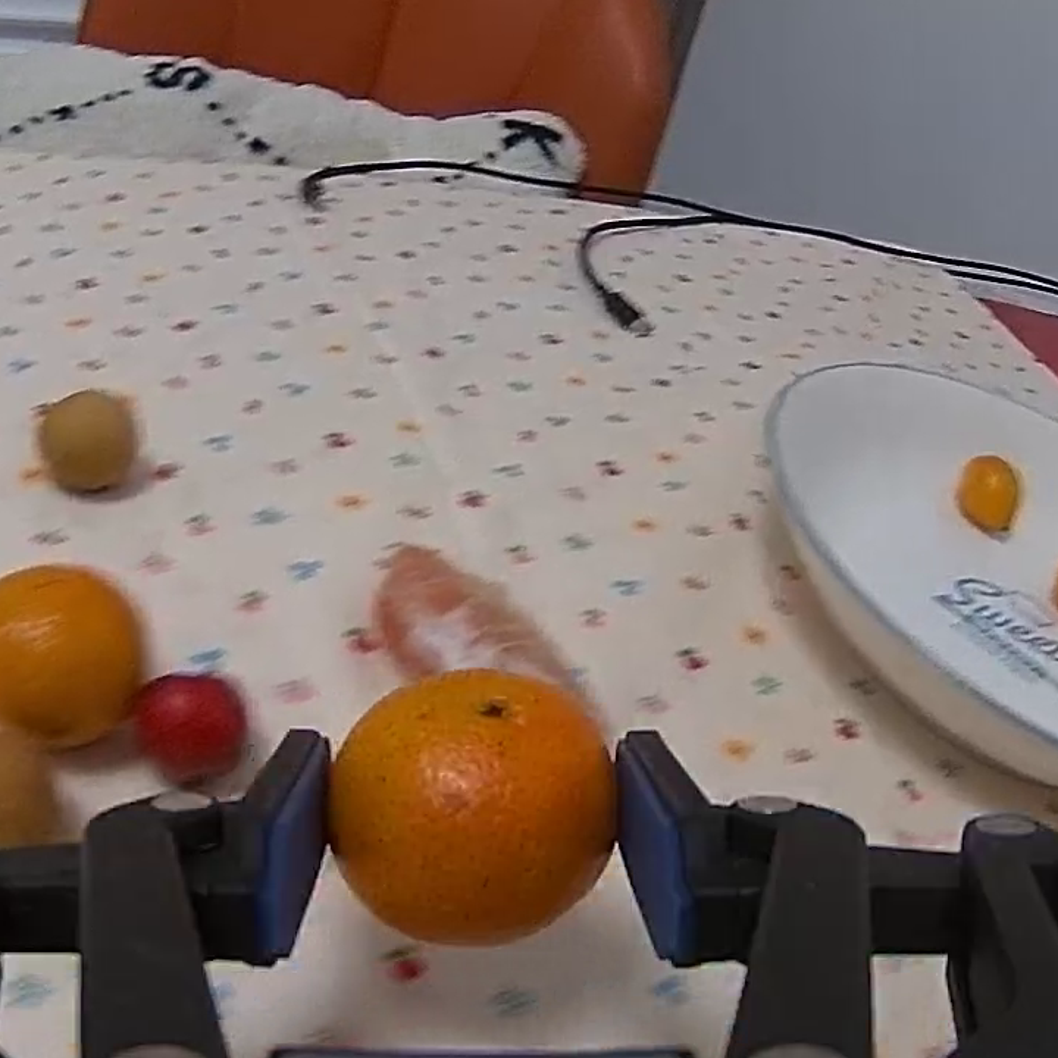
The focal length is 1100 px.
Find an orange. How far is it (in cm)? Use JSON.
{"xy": [472, 805], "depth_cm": 13.3}
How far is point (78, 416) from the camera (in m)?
0.267
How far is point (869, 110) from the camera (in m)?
1.344
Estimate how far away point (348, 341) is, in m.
0.376
